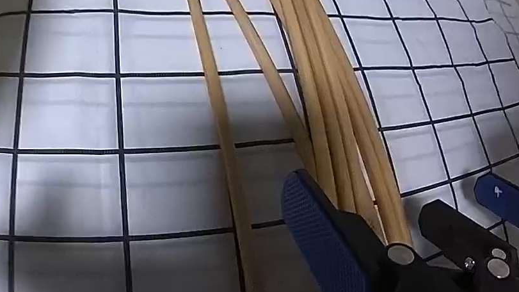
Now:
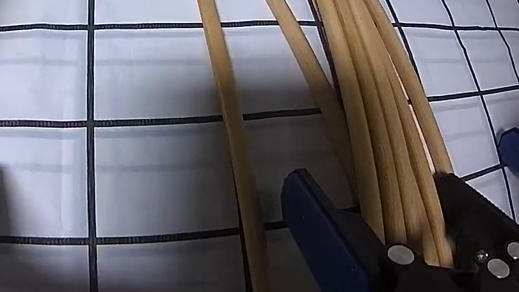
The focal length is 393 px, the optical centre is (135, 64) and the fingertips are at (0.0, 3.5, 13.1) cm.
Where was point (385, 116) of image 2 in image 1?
[344, 144]
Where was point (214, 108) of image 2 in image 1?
[213, 139]
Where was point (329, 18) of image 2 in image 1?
[303, 65]
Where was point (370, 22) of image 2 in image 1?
[337, 67]
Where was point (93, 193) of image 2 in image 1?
[125, 203]
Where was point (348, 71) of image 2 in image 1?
[315, 108]
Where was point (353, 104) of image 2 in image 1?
[318, 134]
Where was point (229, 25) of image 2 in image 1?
[224, 74]
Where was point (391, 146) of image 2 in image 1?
[348, 167]
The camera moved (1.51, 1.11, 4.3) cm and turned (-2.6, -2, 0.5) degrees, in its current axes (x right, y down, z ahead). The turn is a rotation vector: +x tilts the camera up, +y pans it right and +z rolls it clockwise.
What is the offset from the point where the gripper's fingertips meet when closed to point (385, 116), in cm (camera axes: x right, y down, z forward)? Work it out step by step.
In image 1: (344, 144)
Lens distortion: too large to triangulate
Depth by eye ≈ 12.2 cm
Right of the camera ≈ 9.1 cm
Down from the camera ≈ 1.9 cm
From the fingertips = (right, down, depth) − fingertips = (9.1, 1.9, 12.2) − (0.0, 3.5, 13.1) = (9.1, -1.6, -0.9) cm
Would the fingertips close on that exact spot? no
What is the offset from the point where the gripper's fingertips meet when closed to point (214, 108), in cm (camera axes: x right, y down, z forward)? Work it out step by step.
In image 1: (213, 139)
Lens distortion: too large to triangulate
Depth by eye ≈ 13.5 cm
Right of the camera = (x − centre x) × depth ÷ focal length = (214 − 135) × 13.5 ÷ 393 = 2.7 cm
Down from the camera = (y − centre y) × depth ÷ focal length = (108 − 64) × 13.5 ÷ 393 = 1.5 cm
From the fingertips = (right, down, depth) − fingertips = (2.7, 1.5, 13.5) − (0.0, 3.5, 13.1) = (2.7, -2.0, 0.4) cm
Would the fingertips close on that exact spot? maybe
